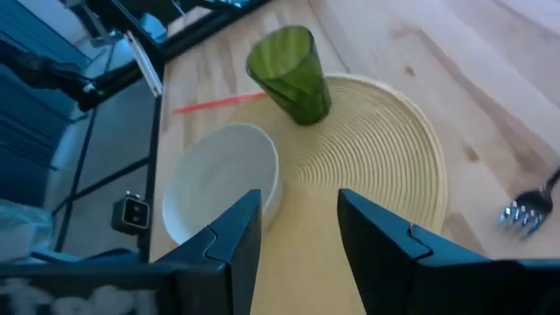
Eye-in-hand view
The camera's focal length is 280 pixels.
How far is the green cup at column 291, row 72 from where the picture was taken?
0.317m

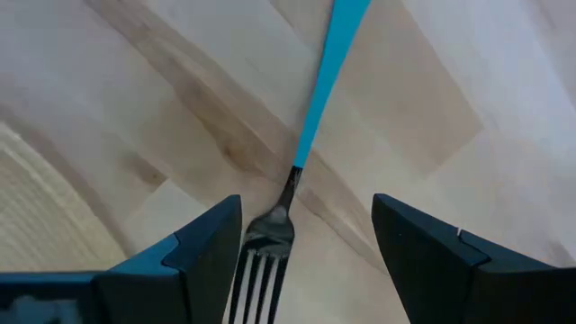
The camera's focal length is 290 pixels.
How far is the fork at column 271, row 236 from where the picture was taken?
0.152m

